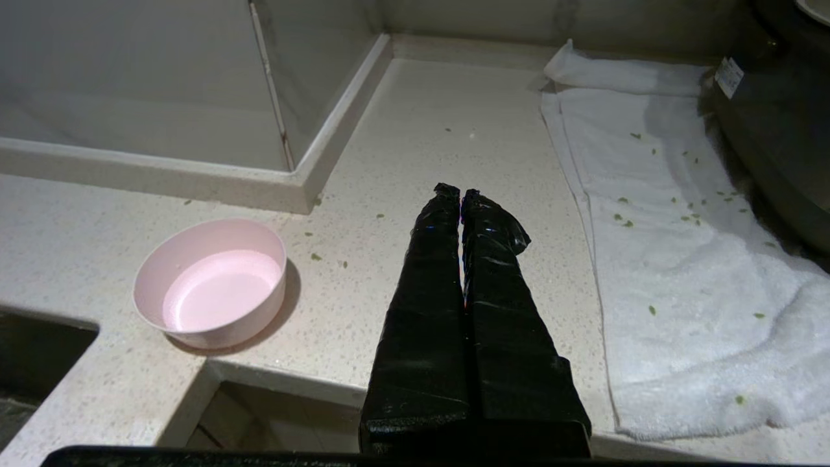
### How far does the pink bowl lie from the point of view of this shot in centimetres? No need to be exact.
38 cm

### Is the pink bowl small enough across to fit a 5.7 cm opening? Write 1 for yes and 0 for no.
0

### How far away from the viewer does the white towel at column 716, row 303 sit in centimetres? No need to be exact.
37 cm

### Could you tell me how far apart the white towel at column 716, row 303 and the pink bowl at column 209, row 290 really are in centimetres? No need to be exact.
45 cm

